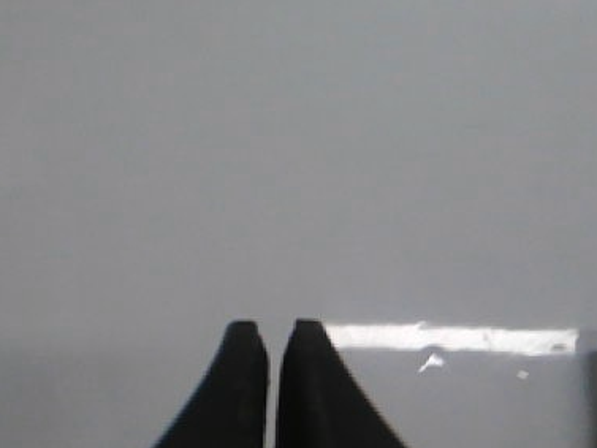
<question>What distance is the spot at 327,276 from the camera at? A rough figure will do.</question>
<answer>371 mm</answer>
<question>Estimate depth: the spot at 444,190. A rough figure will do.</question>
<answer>378 mm</answer>
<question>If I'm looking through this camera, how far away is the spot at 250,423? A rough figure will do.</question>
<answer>86 mm</answer>
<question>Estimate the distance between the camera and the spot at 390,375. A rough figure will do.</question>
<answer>366 mm</answer>
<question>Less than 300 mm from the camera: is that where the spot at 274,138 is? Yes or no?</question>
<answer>no</answer>
